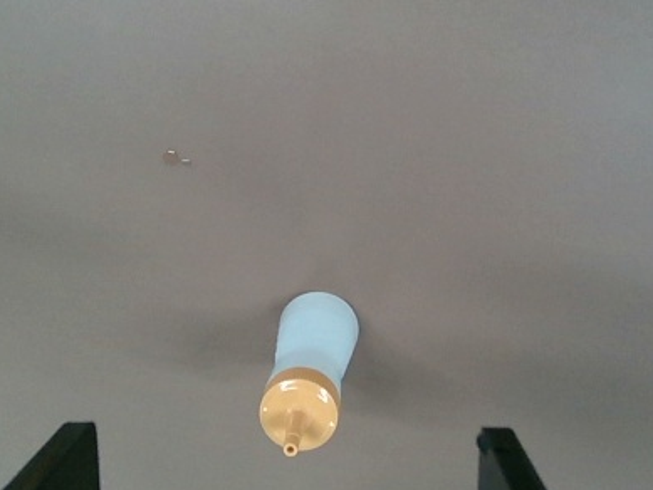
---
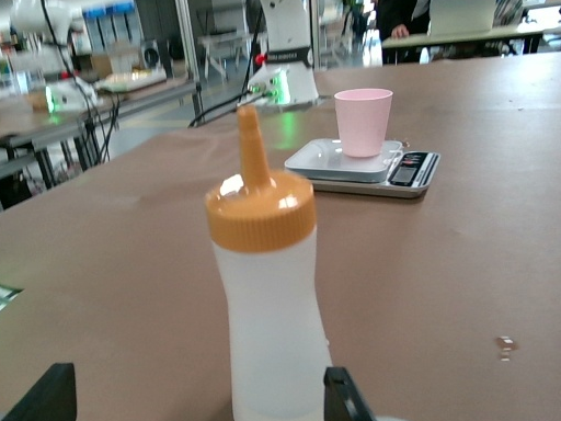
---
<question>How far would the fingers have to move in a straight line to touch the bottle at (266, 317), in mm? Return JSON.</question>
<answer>{"value_mm": 45}</answer>
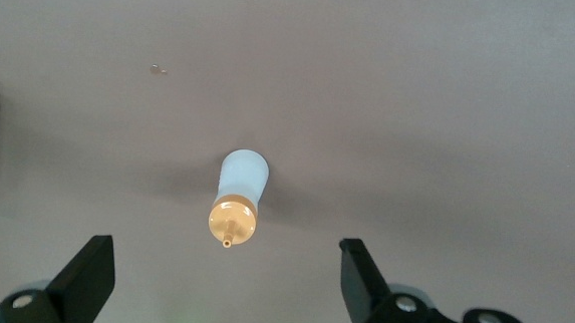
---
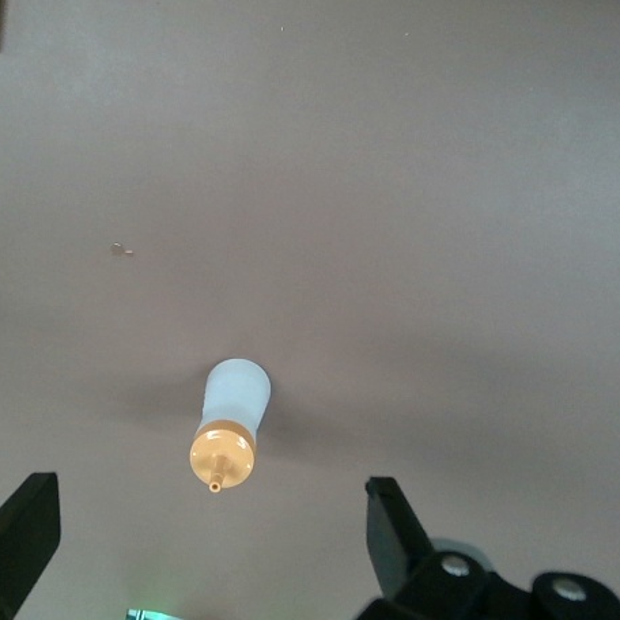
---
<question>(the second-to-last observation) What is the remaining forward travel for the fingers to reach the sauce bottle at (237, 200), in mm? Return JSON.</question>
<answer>{"value_mm": 264}</answer>
